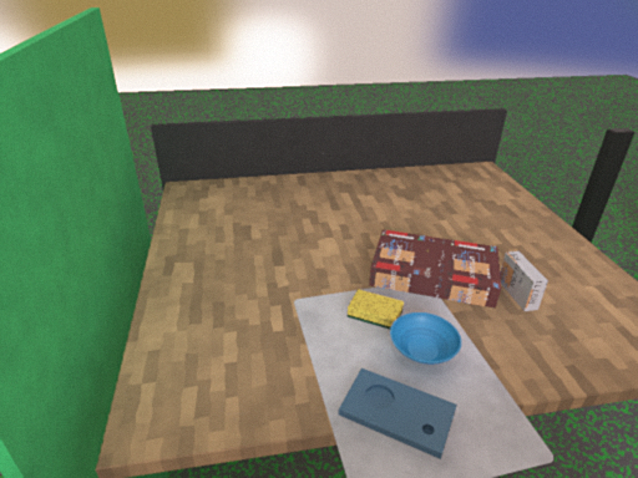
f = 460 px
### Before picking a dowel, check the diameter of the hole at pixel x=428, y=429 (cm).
1.7

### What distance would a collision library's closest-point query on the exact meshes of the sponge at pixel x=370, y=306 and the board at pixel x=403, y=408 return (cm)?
11.2

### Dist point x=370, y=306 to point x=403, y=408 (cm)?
20.8

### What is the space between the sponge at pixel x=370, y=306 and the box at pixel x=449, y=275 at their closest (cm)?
4.6

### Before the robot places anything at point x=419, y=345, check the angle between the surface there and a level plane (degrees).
1

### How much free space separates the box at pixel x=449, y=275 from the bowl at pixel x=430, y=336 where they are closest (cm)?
8.9

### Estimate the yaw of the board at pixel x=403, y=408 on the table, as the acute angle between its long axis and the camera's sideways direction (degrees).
27

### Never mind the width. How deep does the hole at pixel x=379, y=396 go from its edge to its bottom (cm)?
0.8

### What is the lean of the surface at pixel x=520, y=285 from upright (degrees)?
0

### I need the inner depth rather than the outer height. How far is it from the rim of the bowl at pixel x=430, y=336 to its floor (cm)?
3.1

